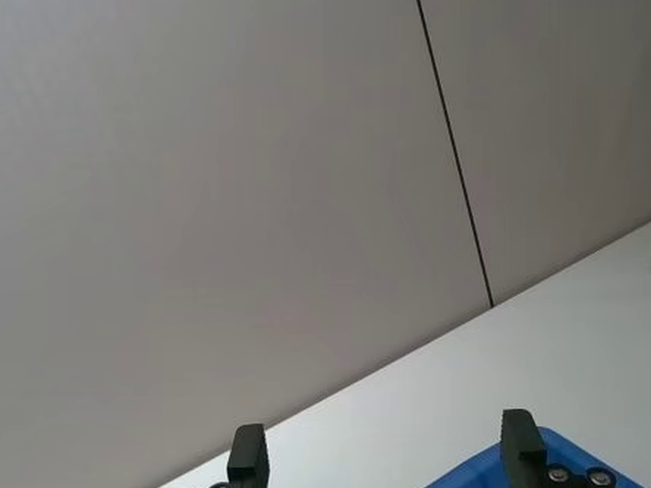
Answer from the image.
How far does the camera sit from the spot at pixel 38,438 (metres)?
Around 0.484 m.
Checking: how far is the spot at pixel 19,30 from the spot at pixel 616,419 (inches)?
Around 21.1 in.
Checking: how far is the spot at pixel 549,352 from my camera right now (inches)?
Around 21.0 in.
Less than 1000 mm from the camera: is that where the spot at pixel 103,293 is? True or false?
True.
